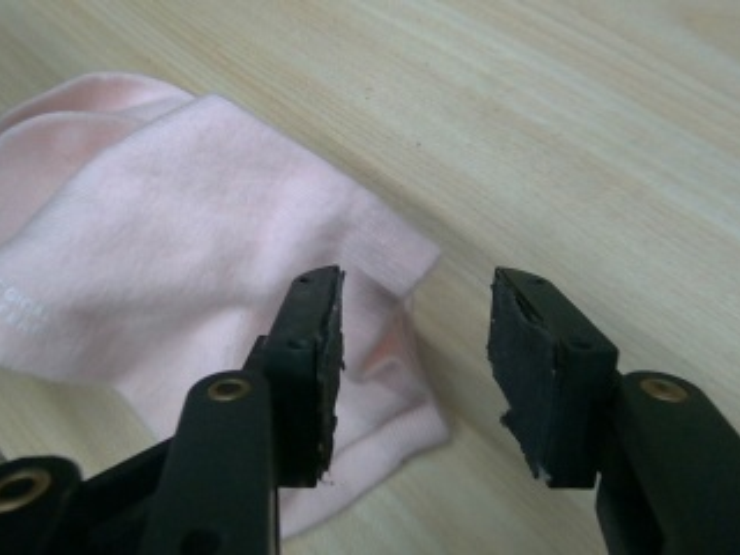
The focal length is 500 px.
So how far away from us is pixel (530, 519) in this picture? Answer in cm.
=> About 12.5 centimeters.
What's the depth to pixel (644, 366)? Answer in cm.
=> Pixel (644, 366) sits about 12.8 centimeters away.
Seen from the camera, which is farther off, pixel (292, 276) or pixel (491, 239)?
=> Pixel (491, 239) is farther.
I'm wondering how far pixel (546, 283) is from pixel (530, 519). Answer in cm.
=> My estimate is 6.8 centimeters.
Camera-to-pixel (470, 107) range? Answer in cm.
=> Pixel (470, 107) sits about 15.8 centimeters away.
